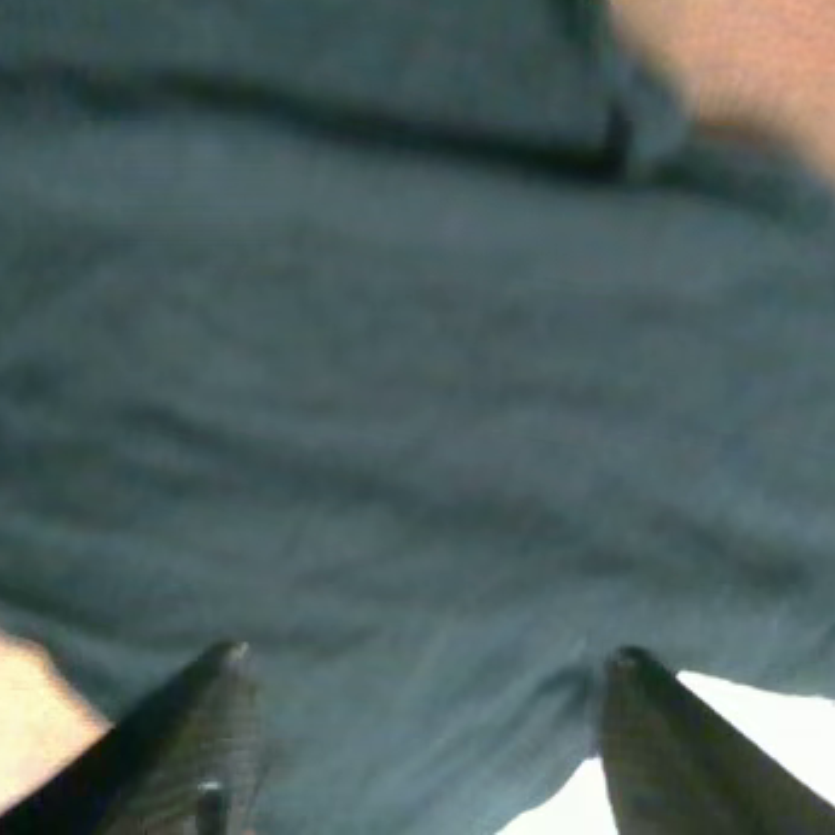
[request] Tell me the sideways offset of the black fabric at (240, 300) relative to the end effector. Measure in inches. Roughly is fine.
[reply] Just about 2 inches left.
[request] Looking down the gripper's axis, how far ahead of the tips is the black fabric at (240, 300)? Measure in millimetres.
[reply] About 170 millimetres.
